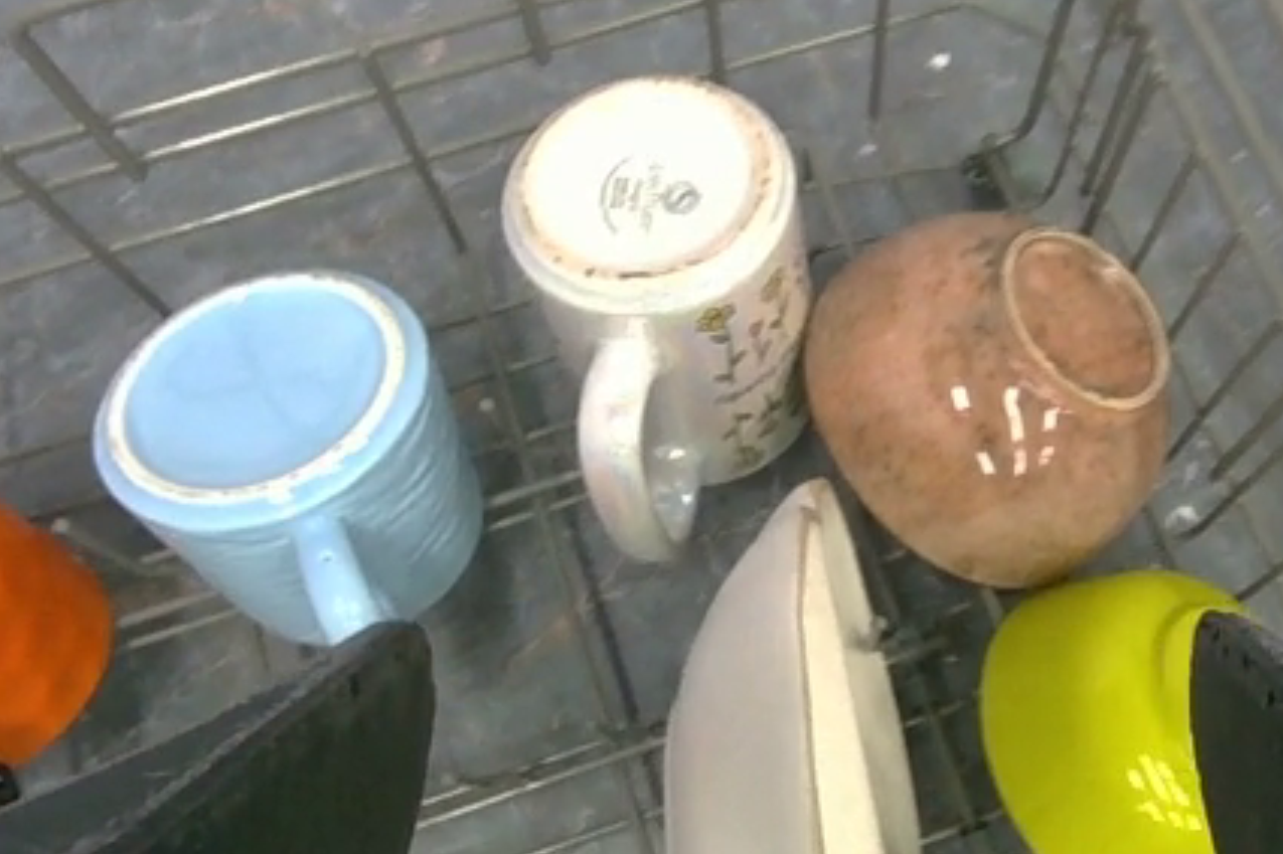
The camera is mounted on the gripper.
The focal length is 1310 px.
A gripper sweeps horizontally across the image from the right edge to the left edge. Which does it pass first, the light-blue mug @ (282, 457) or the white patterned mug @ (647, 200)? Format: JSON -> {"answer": "the white patterned mug"}
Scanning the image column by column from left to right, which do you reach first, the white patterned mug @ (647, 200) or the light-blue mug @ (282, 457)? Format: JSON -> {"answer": "the light-blue mug"}
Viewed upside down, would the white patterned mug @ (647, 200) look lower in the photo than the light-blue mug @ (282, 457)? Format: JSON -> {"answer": "yes"}
